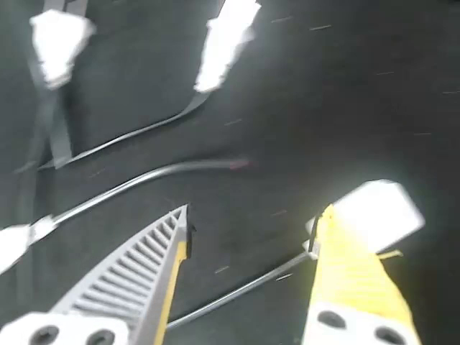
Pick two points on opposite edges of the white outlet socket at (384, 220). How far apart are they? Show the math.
Actual span ≈ 3.9 cm
Edges: (361, 185), (398, 241)
Span in the image = √((398 − 361)² + (241 − 185)²) = 67 px
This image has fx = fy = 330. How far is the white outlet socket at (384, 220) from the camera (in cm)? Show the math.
Depth = focal length × actual span / span in the image = 330 × 3.9 / 67 = 19.2 cm
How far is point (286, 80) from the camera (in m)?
0.198
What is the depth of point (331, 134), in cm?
19.8
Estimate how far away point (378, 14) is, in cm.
19.5
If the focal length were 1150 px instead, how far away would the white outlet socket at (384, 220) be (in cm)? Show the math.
Depth = focal length × actual span / span in the image = 1150 × 3.9 / 67 = 66.9 cm
